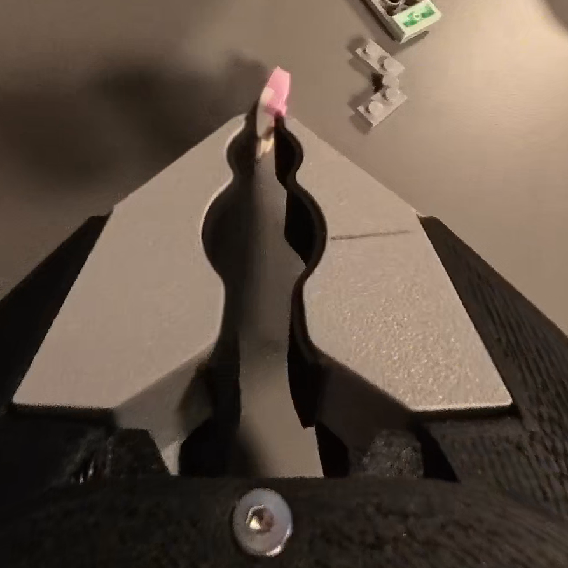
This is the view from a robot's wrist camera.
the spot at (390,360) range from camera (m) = 0.075
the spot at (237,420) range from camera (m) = 0.148
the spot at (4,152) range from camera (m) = 0.149
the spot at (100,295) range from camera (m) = 0.082
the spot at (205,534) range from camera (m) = 0.056
